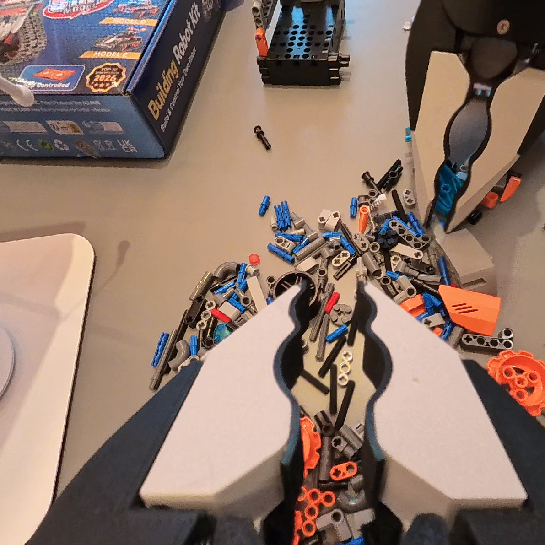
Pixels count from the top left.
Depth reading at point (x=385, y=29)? Depth: 39.1 centimetres.
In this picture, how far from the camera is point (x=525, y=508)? 5.0 centimetres or so.
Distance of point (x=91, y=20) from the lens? It's roughly 37.4 centimetres from the lens.
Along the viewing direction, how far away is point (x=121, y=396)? Close to 25.7 centimetres.
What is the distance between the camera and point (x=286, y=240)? 28.2 centimetres, roughly.
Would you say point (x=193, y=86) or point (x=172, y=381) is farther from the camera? Point (x=193, y=86) is more distant.
